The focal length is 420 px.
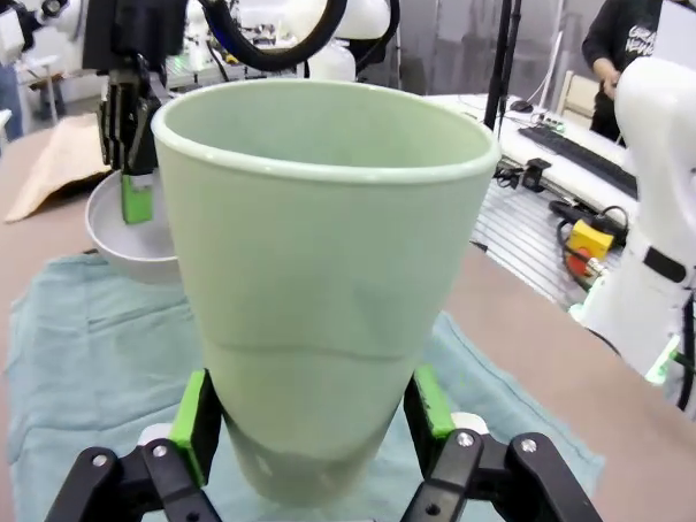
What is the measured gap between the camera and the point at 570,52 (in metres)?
2.511

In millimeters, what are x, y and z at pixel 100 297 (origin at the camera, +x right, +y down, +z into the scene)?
(-225, 32, 334)

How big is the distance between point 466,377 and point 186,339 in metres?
0.211

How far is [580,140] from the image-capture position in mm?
1121

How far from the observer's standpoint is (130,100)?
0.260 metres

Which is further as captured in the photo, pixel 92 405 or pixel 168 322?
pixel 168 322

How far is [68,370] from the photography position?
259mm

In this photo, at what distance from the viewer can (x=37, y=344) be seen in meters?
0.261

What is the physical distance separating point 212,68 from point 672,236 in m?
2.300

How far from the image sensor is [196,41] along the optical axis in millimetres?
2066

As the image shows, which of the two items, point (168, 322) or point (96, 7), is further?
point (168, 322)

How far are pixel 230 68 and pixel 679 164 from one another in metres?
2.293

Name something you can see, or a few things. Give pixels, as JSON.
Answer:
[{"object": "cup", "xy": [323, 270]}]

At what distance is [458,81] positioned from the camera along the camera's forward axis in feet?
11.978

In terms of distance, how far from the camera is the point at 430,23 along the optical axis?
346.8cm

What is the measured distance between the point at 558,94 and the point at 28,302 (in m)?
3.278

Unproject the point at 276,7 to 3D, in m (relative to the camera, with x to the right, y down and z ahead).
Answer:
(-0.410, -1.483, 2.105)
